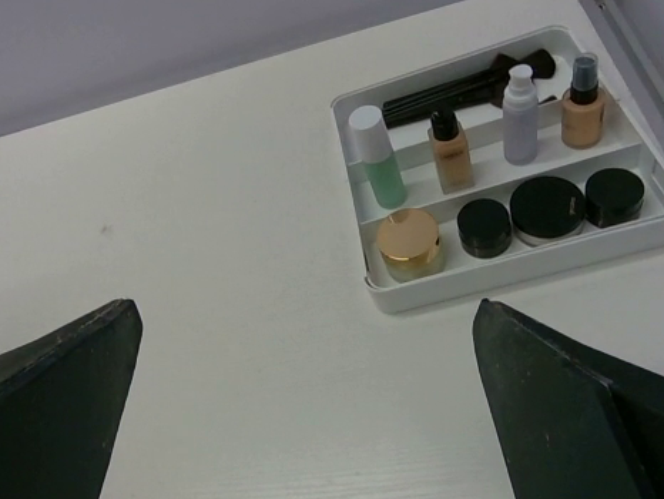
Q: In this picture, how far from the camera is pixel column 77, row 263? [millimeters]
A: 666 mm
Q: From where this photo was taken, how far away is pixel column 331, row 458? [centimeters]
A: 45.7 cm
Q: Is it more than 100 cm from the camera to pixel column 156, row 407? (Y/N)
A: N
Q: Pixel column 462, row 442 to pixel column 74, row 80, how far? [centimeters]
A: 76.3 cm
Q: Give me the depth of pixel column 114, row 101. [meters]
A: 0.878 m
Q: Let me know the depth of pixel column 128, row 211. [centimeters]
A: 69.1 cm
